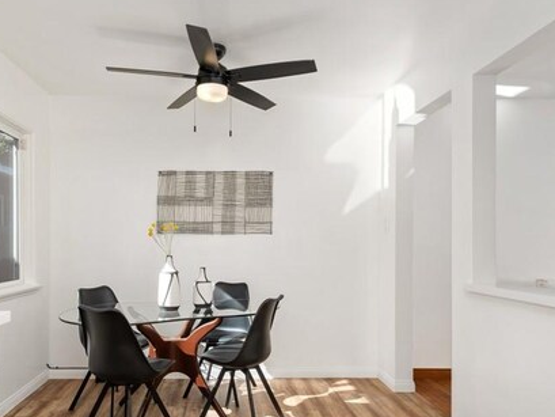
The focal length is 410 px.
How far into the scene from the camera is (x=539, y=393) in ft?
6.79

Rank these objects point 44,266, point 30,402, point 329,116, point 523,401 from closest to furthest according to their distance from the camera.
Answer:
point 523,401, point 30,402, point 44,266, point 329,116

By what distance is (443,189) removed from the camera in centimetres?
416

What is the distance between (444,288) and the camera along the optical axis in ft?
13.5

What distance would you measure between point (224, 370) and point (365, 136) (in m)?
2.57

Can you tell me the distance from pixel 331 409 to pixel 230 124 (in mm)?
2594

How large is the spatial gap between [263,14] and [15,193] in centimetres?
243

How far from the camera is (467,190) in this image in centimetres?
269

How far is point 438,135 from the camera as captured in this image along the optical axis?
4209 millimetres

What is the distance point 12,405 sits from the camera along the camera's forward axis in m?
2.75

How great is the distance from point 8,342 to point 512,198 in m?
4.48

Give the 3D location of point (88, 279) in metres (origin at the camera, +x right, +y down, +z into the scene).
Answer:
(-1.75, 0.65, 3.58)

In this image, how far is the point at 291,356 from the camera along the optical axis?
382cm

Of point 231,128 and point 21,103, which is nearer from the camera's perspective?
point 21,103

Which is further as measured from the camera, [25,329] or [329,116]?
[329,116]

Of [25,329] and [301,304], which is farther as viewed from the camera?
[301,304]

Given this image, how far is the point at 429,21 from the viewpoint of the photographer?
2.76m

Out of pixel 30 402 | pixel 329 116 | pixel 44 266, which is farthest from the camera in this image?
pixel 329 116

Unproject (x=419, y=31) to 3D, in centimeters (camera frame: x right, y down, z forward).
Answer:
(89, -112, 289)

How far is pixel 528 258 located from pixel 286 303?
7.39 ft

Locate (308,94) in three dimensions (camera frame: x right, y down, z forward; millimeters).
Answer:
(262, -1033, 3938)

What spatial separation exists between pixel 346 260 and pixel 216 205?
52.5 inches

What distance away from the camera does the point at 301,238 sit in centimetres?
393
